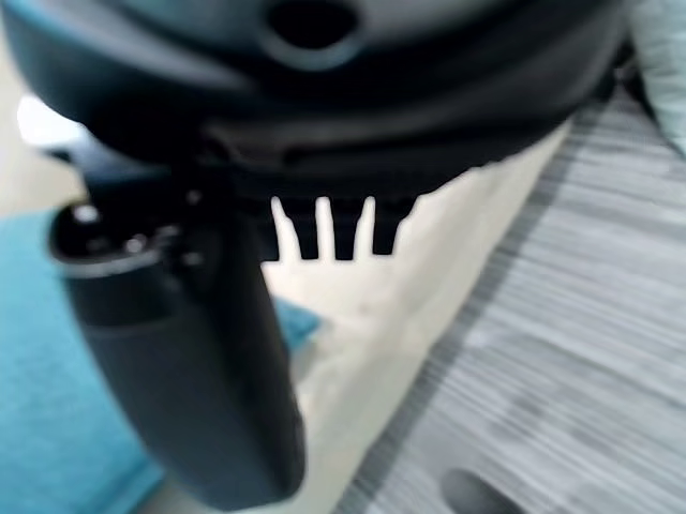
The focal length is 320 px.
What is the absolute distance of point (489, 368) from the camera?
576mm

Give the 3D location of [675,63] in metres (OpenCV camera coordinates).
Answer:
(0.537, -0.328, 0.511)

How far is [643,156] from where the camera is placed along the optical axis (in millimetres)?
623

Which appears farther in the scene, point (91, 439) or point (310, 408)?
point (310, 408)

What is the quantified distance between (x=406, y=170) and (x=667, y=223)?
739 millimetres

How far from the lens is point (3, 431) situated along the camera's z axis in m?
0.187

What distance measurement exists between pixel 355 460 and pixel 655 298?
54.3 cm

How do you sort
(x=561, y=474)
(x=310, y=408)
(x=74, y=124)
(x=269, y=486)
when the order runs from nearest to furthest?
(x=74, y=124), (x=269, y=486), (x=310, y=408), (x=561, y=474)

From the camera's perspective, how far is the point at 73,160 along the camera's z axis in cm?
6.0

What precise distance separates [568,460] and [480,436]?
12.1cm

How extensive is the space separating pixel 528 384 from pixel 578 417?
7.5 centimetres

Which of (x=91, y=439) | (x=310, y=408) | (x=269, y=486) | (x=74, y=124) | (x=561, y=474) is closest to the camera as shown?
(x=74, y=124)

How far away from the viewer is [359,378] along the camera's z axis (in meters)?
0.372

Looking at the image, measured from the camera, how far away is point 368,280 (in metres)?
0.326

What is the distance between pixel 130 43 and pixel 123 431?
0.253 meters

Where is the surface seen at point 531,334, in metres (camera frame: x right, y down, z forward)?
(0.331, 0.119, 0.572)

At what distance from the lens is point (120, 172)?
0.061 meters

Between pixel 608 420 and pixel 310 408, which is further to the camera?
pixel 608 420

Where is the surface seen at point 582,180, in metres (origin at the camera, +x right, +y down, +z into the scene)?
(0.480, -0.173, 0.654)

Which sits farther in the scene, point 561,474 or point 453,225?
point 561,474

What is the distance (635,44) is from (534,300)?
467 mm

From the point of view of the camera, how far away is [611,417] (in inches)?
18.93

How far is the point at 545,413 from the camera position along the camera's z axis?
0.516 meters
